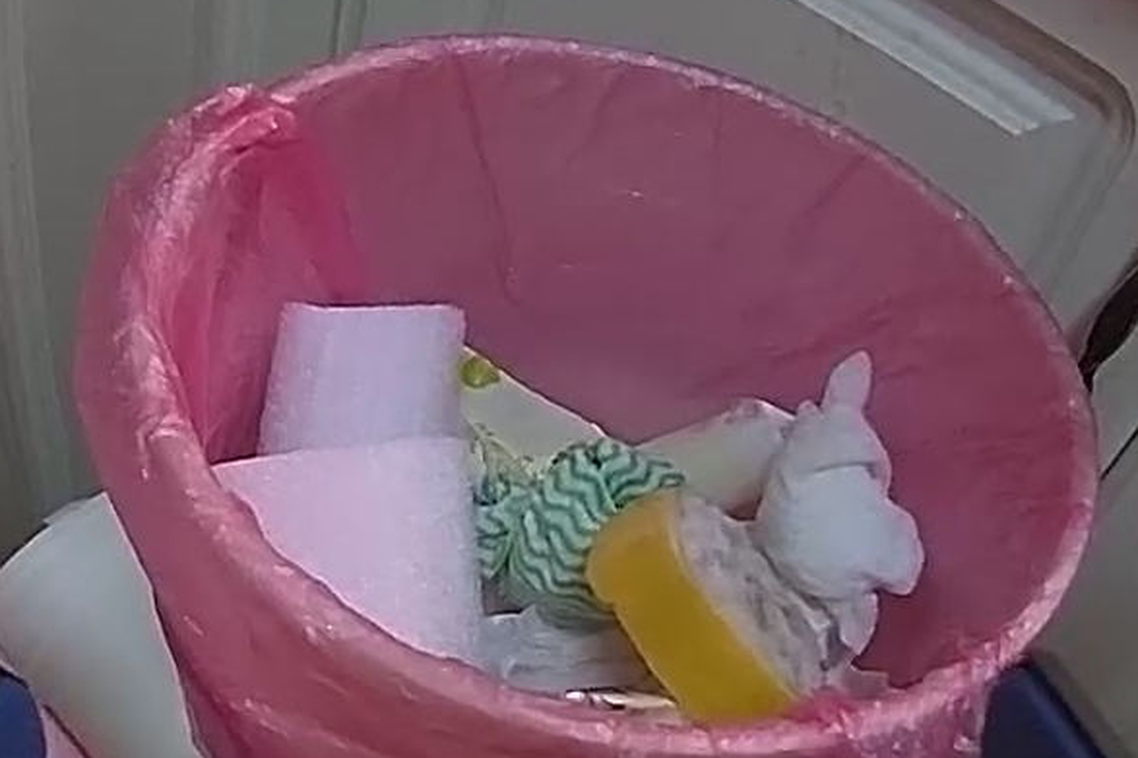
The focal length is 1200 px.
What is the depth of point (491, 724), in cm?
19.3
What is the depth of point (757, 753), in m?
0.194
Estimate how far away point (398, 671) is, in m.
0.196
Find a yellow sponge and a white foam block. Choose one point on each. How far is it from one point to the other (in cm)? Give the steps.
Yellow sponge: pixel (718, 627), depth ~ 27.1 cm
White foam block: pixel (351, 373), depth ~ 34.8 cm
Offset in the image plane ~ 11.1 cm
Depth offset = 34.8 - 27.1 = 7.7 cm
Distance = sqrt(offset in the image plane**2 + depth offset**2) = sqrt(11.1**2 + 7.7**2) = 13.5 cm
